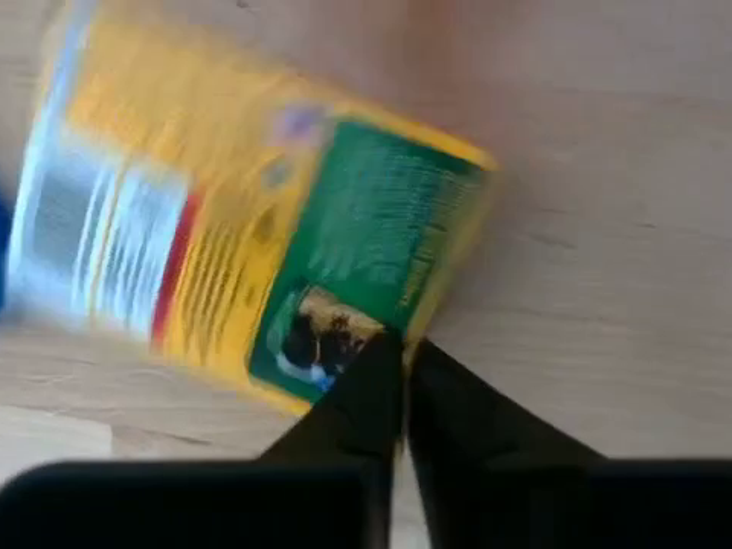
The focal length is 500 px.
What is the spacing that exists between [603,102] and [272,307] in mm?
80

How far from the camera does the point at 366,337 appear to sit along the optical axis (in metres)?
0.10

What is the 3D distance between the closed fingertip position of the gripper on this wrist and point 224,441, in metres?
0.06

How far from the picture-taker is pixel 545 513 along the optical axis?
0.151ft

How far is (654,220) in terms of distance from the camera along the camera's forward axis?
0.10m

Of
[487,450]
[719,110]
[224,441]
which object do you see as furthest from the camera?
[224,441]

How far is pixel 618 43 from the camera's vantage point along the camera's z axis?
0.320ft

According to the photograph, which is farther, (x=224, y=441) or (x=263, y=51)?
(x=224, y=441)

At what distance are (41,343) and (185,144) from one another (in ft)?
0.25

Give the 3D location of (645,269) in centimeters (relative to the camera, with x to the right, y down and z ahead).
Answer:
(5.9, -0.1, 10.6)

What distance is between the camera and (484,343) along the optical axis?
4.52 inches

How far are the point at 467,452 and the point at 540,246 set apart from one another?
0.06m

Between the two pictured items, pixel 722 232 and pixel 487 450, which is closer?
pixel 487 450

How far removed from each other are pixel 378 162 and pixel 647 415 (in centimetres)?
8.2

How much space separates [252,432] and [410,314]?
2.25 inches

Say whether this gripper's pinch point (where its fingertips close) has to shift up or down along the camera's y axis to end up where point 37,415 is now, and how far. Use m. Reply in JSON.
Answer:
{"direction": "down", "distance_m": 0.022}

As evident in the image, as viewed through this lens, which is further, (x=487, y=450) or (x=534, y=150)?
(x=534, y=150)

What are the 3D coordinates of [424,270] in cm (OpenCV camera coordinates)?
(1.2, -0.1, 10.2)

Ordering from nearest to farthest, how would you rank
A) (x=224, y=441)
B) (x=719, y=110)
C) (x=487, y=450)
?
(x=487, y=450) → (x=719, y=110) → (x=224, y=441)

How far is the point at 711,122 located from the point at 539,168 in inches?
1.31

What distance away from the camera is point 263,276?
10.5 cm

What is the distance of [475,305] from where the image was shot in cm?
11.3

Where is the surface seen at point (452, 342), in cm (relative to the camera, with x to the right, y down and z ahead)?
(2.0, 1.6, 11.6)

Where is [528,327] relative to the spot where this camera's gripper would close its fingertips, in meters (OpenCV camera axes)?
(0.028, -0.006, 0.003)

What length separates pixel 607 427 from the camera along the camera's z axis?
114mm

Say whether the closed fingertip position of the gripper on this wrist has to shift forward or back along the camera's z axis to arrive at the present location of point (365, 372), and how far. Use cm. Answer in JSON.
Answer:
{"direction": "back", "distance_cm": 2.6}

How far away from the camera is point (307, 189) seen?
0.334 feet
